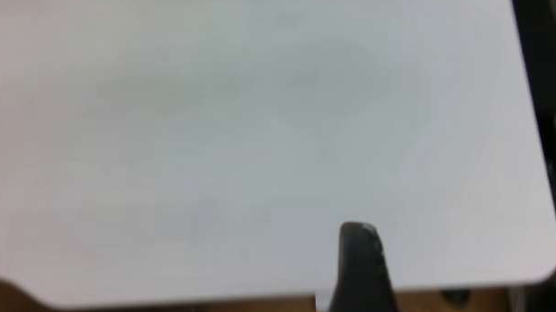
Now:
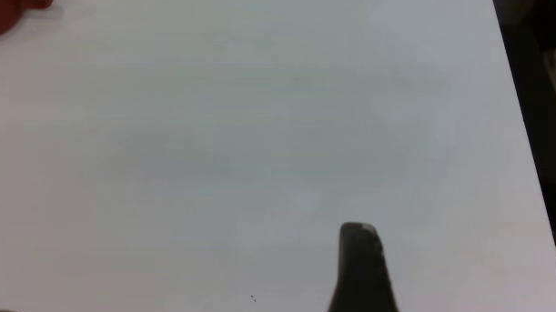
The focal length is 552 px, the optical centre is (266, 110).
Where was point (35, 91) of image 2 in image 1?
[0, 34]
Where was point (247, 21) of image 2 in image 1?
out of view
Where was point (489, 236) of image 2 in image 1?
[481, 176]
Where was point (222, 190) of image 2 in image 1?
[206, 136]
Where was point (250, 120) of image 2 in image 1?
[234, 60]
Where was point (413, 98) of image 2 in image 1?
[406, 32]
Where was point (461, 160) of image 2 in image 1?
[455, 97]
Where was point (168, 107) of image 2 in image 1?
[146, 49]
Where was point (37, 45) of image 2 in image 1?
out of view
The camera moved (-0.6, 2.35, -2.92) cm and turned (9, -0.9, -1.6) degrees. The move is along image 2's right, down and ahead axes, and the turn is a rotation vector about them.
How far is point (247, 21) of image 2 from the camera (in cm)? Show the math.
Same point in image 1: out of view, so can't triangulate
Depth by eye ≈ 58.5 cm
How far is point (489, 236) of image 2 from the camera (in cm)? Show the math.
Same point in image 1: (481, 176)
Lens distortion: small
Without the rotation = (481, 176) rotated by (-9, 0.9, 1.6) degrees = (495, 274)
Disparity in y = 274 - 236 = 38 px
Pixels from centre = 274 - 110 = 164 px
Depth = (focal length * move down - pixels from centre * move ahead) / disparity = (552 * 2.35 - 164 * (-2.92)) / 38 = (1297.2 - (-478.88)) / 38 = 1776.08 / 38 = 46.7 cm
